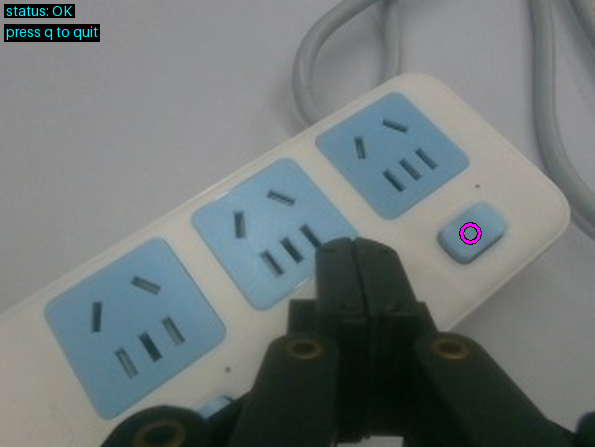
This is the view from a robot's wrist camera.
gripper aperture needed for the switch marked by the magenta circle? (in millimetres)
11 millimetres
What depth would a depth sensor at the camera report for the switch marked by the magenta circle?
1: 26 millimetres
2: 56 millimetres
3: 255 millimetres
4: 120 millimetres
4: 120 millimetres
